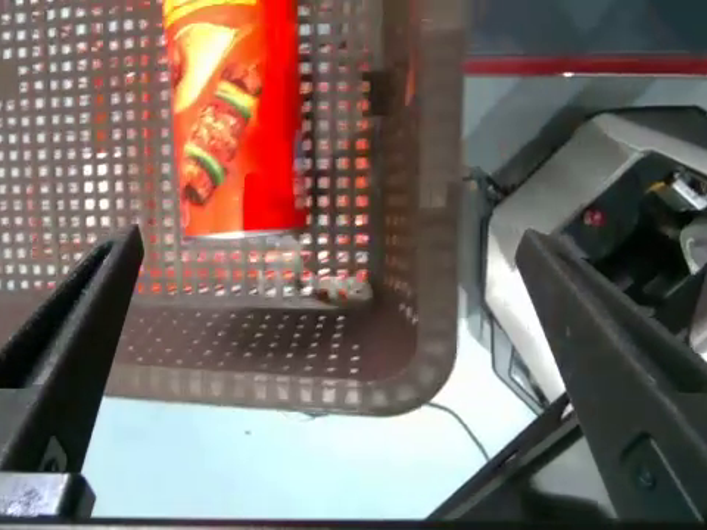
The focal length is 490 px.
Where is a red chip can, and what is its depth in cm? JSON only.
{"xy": [230, 36], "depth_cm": 22.4}
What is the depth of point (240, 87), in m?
0.227
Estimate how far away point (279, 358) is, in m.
0.239
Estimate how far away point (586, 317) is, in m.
0.100
